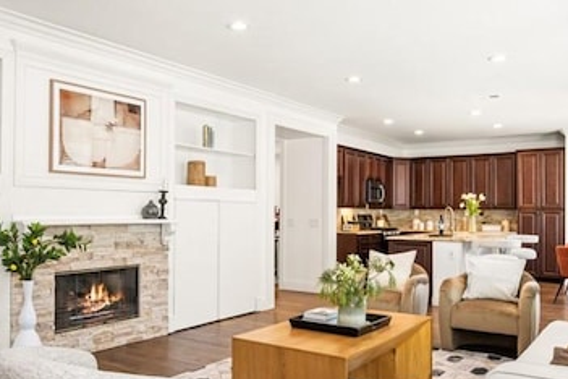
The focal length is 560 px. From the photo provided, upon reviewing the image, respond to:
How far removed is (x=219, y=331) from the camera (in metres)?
5.56

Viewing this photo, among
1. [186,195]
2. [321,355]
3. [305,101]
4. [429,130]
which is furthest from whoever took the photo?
[429,130]

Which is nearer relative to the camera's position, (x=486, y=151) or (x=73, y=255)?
(x=73, y=255)

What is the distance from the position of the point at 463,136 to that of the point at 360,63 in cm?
578

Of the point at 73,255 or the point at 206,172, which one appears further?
the point at 206,172

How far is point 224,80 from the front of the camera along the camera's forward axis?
607 centimetres

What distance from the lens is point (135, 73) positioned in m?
5.07

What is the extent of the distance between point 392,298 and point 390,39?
2.25 metres

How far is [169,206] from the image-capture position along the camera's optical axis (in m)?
5.40

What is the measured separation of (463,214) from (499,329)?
22.6ft

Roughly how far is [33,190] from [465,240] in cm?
501

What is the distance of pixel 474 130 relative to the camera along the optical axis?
987 centimetres

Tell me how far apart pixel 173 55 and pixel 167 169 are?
3.52ft

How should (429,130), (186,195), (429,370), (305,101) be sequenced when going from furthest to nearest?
(429,130) > (305,101) > (186,195) > (429,370)

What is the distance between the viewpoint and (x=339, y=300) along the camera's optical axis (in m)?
3.40

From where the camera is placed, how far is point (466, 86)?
6.55m

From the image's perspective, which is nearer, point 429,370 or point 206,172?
point 429,370

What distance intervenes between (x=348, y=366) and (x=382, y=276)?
2.06 metres

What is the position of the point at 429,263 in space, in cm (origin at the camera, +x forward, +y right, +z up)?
(754, 194, -99)

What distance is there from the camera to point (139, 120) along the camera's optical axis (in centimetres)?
517

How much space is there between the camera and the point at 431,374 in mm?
3877

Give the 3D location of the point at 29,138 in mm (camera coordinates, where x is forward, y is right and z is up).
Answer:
(4291, -1983, 396)

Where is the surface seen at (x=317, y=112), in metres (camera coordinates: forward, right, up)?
(7.85, 0.46, 1.06)
